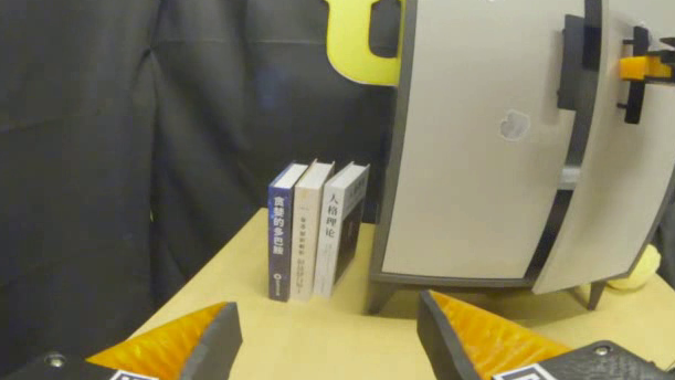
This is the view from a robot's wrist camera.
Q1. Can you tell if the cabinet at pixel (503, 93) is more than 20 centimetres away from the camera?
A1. Yes.

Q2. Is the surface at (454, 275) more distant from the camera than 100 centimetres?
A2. No.

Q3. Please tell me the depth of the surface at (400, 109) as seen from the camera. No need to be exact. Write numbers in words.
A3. Forty-eight centimetres.

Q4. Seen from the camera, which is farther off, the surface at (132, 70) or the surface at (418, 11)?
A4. The surface at (132, 70).

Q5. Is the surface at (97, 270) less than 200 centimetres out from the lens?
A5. Yes.

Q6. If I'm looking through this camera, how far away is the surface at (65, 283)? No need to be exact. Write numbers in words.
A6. Seventy-one centimetres.

